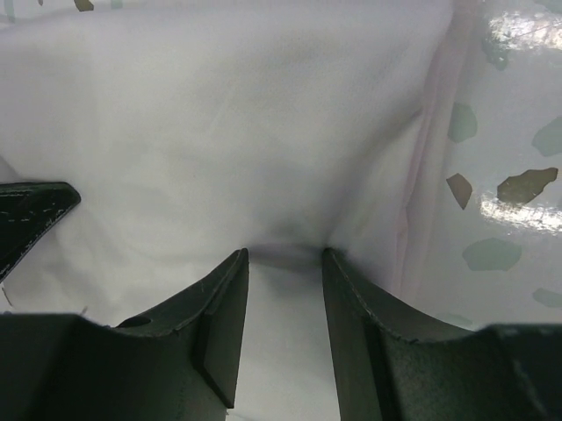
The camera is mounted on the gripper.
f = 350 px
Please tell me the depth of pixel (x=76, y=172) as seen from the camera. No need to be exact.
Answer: 0.17 m
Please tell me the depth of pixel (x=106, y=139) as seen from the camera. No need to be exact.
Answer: 0.16 m
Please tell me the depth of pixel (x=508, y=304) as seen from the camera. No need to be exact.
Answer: 0.14 m
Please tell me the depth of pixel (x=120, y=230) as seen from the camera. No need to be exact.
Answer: 0.18 m
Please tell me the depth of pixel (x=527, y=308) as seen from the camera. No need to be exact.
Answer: 0.13 m
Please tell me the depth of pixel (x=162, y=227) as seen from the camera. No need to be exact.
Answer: 0.16 m
